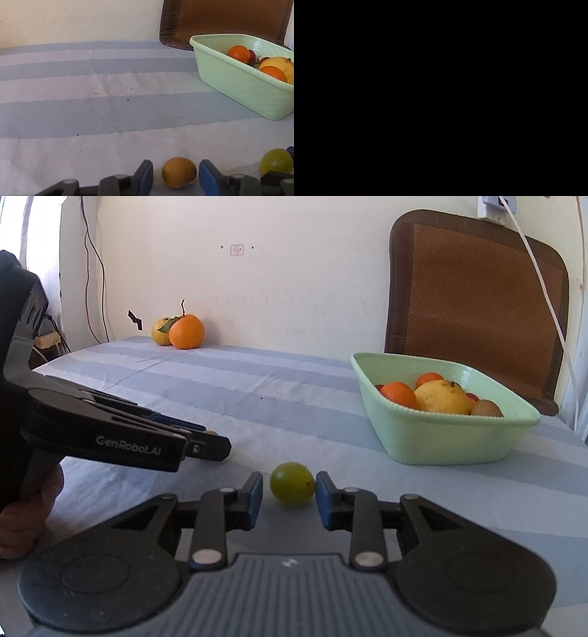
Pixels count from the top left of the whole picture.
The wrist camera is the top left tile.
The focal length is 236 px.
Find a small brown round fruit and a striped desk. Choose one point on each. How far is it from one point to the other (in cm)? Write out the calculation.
Small brown round fruit: pixel (179, 172), depth ≈ 15.2 cm
Striped desk: pixel (47, 115), depth ≈ 20.7 cm
Offset across the image ≈ 13.6 cm
Depth offset = 20.7 - 15.2 = 5.5 cm
Distance = √(offset across the image² + depth offset²) = √(13.6² + 5.5²) = 14.7 cm
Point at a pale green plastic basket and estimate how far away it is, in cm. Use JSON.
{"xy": [253, 90], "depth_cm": 25.5}
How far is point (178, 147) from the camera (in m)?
0.20
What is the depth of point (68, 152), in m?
0.17
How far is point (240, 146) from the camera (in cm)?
21.5
